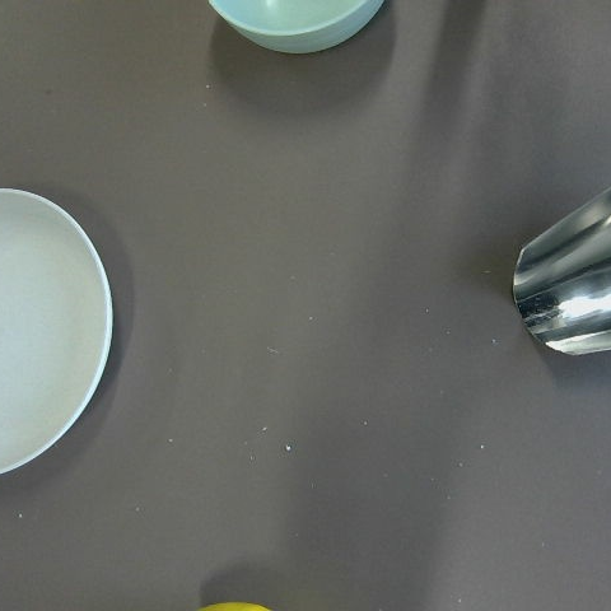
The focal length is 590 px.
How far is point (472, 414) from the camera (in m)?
0.35
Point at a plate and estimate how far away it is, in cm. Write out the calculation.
Position in the image: (15, 292)
Opposite edges: (17, 190), (17, 466)
Span in the image = 466 - 190 = 276 px
Physical span: about 19.0 cm
Distance from the camera = focal length * physical span / span in the image = 590 * 19.0 / 276 = 40.6 cm
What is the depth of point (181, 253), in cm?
40.7
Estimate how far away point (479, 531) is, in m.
0.34
